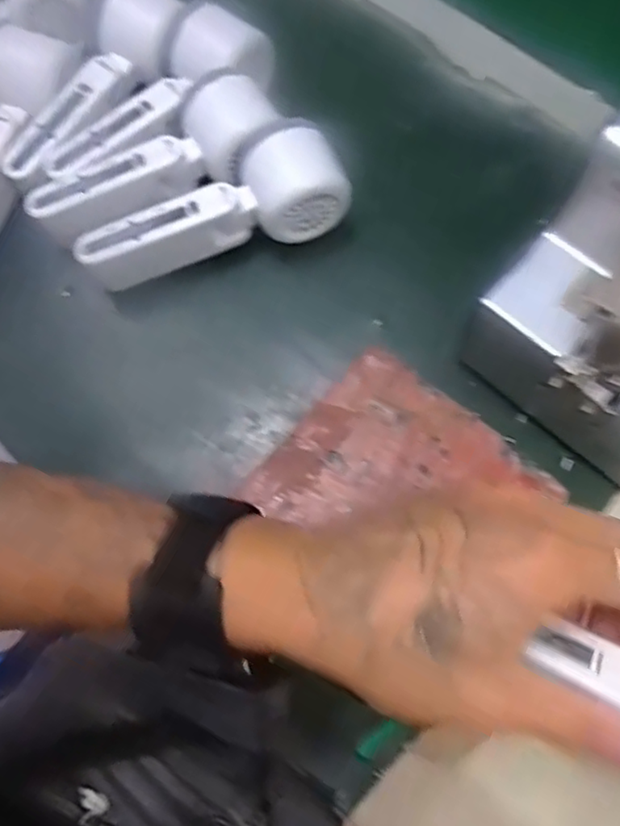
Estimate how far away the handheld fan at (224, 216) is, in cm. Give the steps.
Edge pixels: (104, 287), (338, 161)
True size ≈ 16.9 cm
Size in pixels = √((338 − 104)² + (287 − 161)²) = 266 px
Focal length ≈ 630 px
Depth = focal length × true size / size in pixels = 630 × 16.9 / 266 = 40.0 cm
